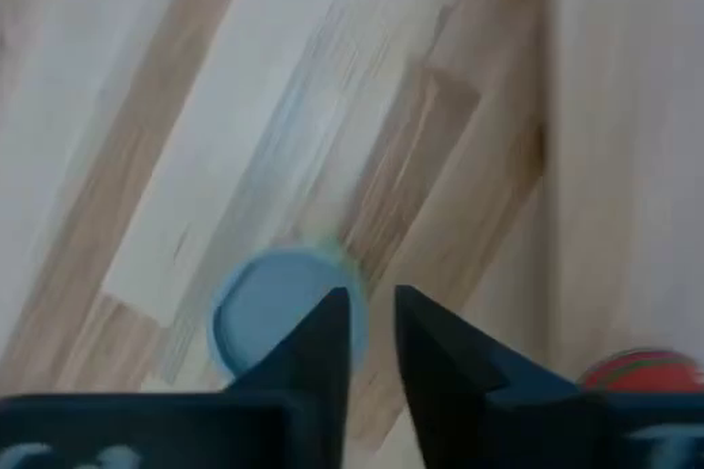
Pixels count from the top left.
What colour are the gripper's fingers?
The gripper's fingers are black.
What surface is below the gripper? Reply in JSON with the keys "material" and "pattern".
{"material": "wood or wood-look", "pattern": "planks in light and brown tones"}
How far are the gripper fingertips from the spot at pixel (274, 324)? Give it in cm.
The fingertips are 9.2 cm from the spot at pixel (274, 324).
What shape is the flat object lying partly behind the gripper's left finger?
round, like a disc
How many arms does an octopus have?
eight
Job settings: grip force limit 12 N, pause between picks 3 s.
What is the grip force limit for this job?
12 N
